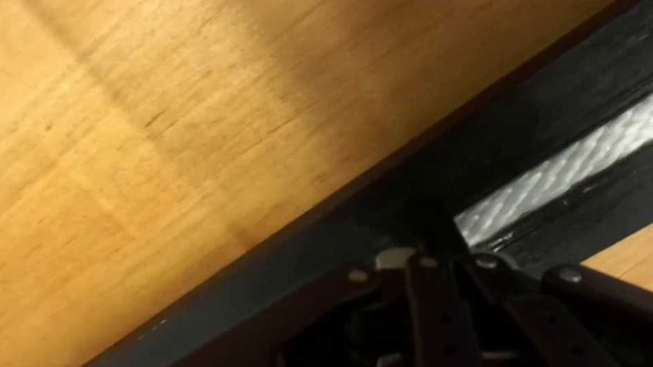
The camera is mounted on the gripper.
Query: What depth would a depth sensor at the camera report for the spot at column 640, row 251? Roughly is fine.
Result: 9 inches.
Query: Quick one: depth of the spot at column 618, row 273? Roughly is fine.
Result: 9 inches.
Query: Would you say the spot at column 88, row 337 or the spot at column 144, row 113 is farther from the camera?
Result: The spot at column 88, row 337.
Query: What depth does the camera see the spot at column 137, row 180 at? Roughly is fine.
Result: 9 inches.
